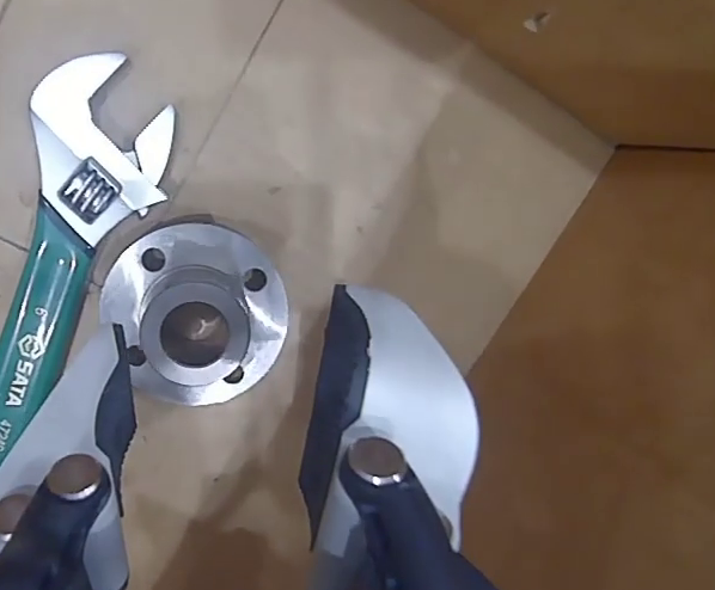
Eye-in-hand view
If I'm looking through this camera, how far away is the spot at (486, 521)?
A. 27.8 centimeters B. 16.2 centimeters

B.

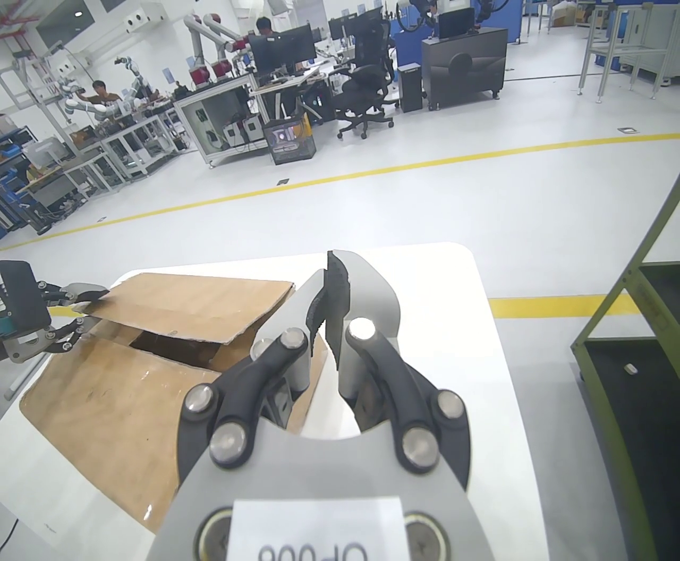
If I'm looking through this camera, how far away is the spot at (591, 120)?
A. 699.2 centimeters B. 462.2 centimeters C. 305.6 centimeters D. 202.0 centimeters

D.

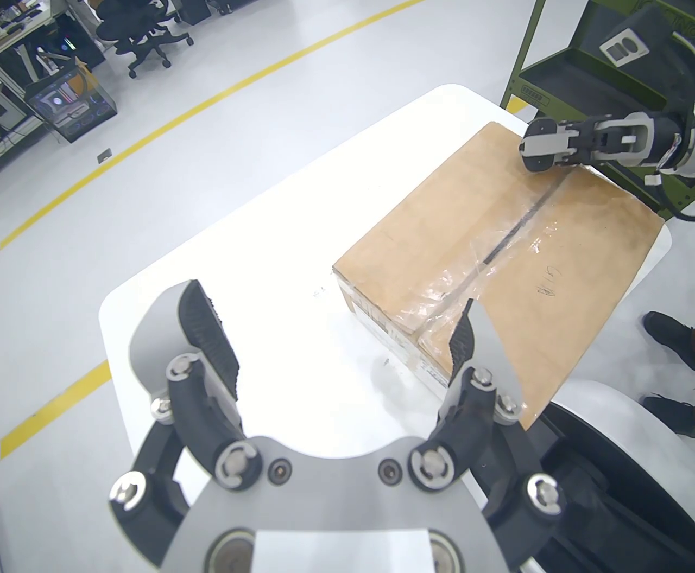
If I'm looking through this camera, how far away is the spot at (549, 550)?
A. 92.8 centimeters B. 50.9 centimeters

B.

